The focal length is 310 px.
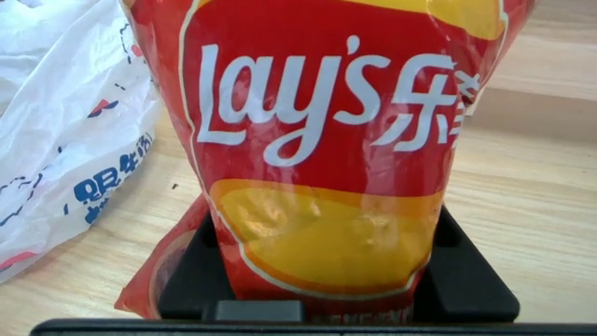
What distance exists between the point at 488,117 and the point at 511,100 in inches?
2.63

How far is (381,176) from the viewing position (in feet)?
0.19

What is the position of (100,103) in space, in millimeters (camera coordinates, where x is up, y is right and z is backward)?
(51, -150, -231)

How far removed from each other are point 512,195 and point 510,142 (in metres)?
0.10

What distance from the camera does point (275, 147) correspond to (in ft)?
0.18

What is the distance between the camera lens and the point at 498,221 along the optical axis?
0.26 meters

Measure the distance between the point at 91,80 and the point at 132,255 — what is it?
0.13 m

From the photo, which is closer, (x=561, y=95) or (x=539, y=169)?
(x=539, y=169)

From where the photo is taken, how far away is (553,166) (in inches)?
12.41

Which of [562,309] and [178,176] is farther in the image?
[178,176]

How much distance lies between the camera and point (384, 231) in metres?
0.06

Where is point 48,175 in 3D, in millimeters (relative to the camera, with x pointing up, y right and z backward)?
(-4, -158, -193)

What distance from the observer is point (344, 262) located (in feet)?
0.20

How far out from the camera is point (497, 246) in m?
0.23

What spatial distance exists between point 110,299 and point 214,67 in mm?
195

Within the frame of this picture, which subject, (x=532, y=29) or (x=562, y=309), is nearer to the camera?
(x=562, y=309)

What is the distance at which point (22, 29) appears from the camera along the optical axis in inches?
12.03

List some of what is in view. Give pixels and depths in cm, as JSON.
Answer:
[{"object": "chip bag", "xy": [326, 140], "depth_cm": 5.4}]
